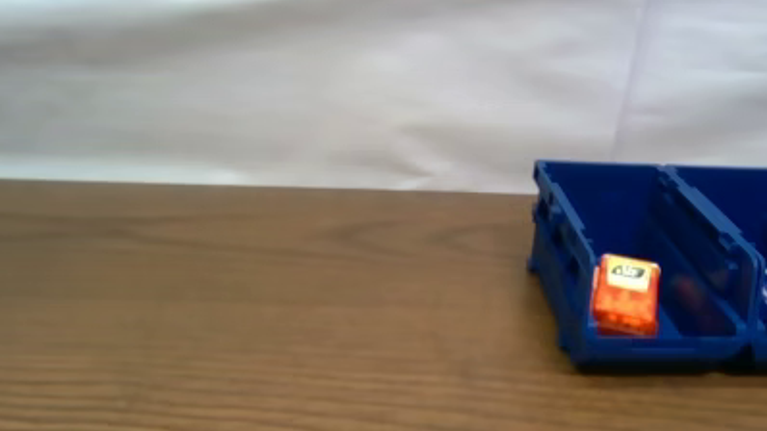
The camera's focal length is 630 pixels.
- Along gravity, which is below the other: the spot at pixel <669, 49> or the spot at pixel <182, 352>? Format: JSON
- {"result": "spot at pixel <182, 352>"}
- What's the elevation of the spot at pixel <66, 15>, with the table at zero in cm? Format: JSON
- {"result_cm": 15.0}
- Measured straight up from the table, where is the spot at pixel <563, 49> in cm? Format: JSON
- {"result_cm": 13.9}
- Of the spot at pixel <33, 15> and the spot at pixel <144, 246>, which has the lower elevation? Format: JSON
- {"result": "spot at pixel <144, 246>"}
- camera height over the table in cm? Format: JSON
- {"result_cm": 25.0}
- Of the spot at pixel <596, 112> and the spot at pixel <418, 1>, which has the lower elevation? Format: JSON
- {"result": "spot at pixel <596, 112>"}
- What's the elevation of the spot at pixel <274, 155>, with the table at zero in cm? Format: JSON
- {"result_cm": 3.0}
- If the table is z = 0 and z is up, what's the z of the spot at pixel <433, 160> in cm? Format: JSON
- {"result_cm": 3.2}
